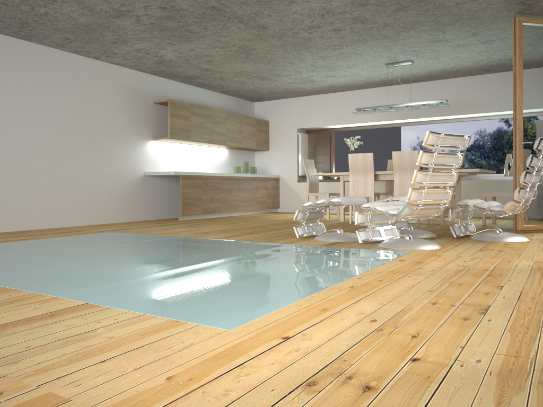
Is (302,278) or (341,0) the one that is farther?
(341,0)

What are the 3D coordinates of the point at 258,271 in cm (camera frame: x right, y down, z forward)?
(-8, 52, 298)

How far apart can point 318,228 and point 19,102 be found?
413 centimetres

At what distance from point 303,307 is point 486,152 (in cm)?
747

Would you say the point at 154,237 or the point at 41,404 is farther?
the point at 154,237

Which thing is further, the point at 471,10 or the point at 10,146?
the point at 10,146

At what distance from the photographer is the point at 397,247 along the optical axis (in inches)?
157

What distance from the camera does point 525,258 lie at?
3.41 metres

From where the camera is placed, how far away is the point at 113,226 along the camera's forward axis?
6686 millimetres

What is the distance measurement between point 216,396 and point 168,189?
728cm

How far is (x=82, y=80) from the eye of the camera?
679 cm

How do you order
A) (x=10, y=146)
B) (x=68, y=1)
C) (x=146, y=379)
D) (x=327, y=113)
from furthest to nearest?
(x=327, y=113) → (x=10, y=146) → (x=68, y=1) → (x=146, y=379)

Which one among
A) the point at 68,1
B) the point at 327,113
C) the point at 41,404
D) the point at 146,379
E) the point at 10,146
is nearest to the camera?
the point at 41,404

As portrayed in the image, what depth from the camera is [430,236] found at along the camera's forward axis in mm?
4899

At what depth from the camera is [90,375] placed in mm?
1330

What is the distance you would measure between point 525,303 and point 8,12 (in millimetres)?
5556

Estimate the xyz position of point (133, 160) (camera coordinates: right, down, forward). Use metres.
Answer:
(-2.22, -0.46, 7.59)

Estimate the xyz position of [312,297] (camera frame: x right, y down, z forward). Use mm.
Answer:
(197, 519, 2255)

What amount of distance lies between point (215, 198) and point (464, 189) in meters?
4.38

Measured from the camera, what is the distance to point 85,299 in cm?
225

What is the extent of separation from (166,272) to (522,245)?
313cm

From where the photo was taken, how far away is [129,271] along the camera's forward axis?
2.99 m

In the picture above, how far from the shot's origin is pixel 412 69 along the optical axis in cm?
766
